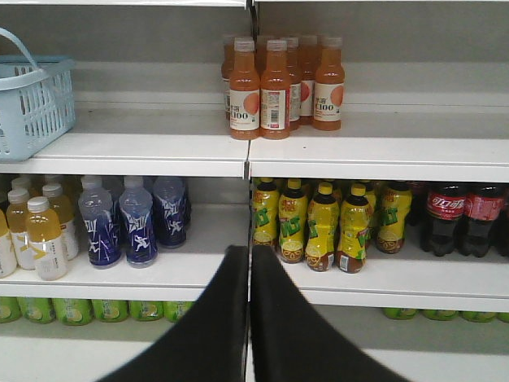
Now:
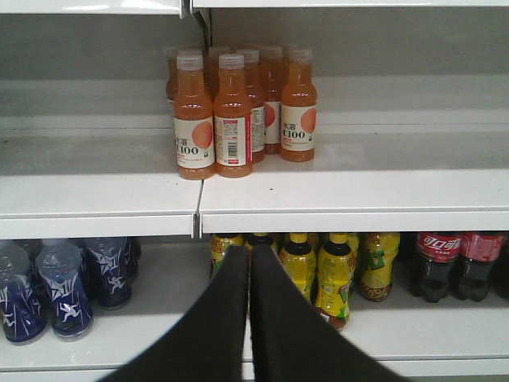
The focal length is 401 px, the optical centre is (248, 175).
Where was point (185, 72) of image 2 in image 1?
[240, 53]
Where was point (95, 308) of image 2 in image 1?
[158, 245]
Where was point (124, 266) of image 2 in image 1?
[181, 215]
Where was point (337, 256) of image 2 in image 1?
[356, 206]
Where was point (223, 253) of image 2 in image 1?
[262, 203]
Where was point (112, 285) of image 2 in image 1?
[172, 228]
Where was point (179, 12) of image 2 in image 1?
[243, 5]
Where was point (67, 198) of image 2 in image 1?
[148, 148]
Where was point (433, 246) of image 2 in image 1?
[440, 205]
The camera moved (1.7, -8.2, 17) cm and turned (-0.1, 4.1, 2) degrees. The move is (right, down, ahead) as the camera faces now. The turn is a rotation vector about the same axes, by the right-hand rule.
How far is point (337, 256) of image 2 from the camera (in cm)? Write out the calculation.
Same point in image 1: (356, 206)
Lens distortion: small
Corrected for the turn = (356, 206) rotated by (0.1, -4.1, -2) degrees = (327, 202)
Parallax in y = 202 - 256 = -54 px
Pixels from centre = 202 - 175 = 27 px
Depth = (focal length · move down - pixels from centre · move ahead) / parallax = (401 · (-8.2) - 27 · 17) / (-54) = (-3288.2 - 459) / (-54) = -3747.2 / (-54) = 69.4 cm
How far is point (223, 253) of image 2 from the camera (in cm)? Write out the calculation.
Same point in image 1: (262, 203)
Lens distortion: small
Corrected for the turn = (262, 203) rotated by (0.1, -4.1, -2) degrees = (234, 202)
Parallax in y = 202 - 253 = -51 px
Pixels from centre = 202 - 175 = 27 px
Depth = (focal length · move down - pixels from centre · move ahead) / parallax = (401 · (-8.2) - 27 · 17) / (-51) = (-3288.2 - 459) / (-51) = -3747.2 / (-51) = 73.5 cm
